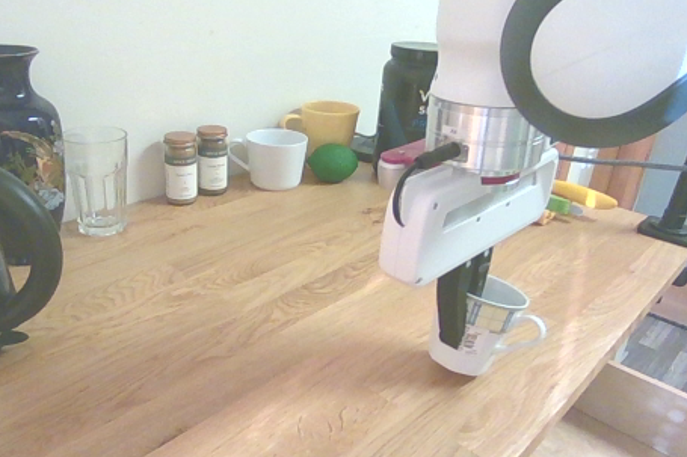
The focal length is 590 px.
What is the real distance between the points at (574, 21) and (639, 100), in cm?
4.8
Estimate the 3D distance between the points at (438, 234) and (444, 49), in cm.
13.2
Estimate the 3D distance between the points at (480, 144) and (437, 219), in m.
0.06
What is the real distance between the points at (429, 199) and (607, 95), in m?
0.14
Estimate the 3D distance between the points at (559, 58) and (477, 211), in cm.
17.9
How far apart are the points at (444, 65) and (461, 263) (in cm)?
15.7
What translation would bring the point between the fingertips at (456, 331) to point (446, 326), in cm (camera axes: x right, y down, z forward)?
-1.1, -0.5, -0.5
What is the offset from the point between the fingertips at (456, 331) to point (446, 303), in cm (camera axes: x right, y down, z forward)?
-1.5, -2.7, -2.0
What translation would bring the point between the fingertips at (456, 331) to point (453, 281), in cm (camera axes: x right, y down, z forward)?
-1.5, -4.9, -4.0
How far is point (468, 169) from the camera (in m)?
0.43
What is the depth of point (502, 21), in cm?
38.0
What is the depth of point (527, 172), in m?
0.49
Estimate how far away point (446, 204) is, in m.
0.42
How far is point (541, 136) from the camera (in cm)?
42.4
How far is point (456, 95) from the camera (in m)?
0.41
